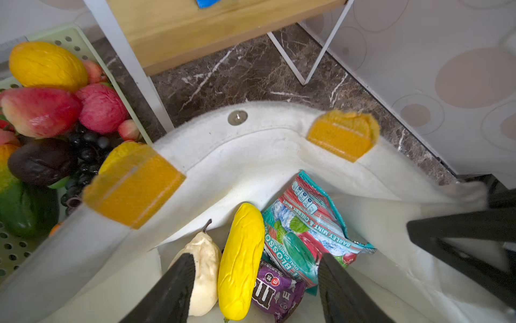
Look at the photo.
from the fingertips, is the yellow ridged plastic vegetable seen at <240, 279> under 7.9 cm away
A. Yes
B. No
B. No
